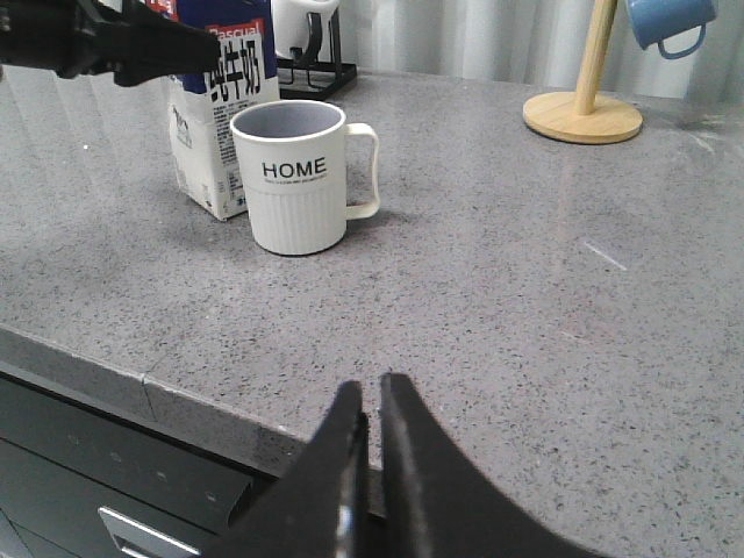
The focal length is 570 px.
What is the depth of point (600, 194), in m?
0.48
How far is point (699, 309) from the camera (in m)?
0.35
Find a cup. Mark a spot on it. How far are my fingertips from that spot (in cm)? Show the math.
Where the fingertips would meet: at (380, 421), depth ≈ 11.7 cm
Cup: at (299, 173), depth ≈ 36.8 cm
Ahead = object depth - fingertip depth = 36.8 - 11.7 = 25.1 cm
Right of the fingertips ≈ -5.1 cm
Down from the fingertips ≈ -9.2 cm
Distance = √(ahead² + right² + down²) = √(25.1² + (-5.1)² + (-9.2)²) = 27.2 cm
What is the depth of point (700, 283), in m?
0.38
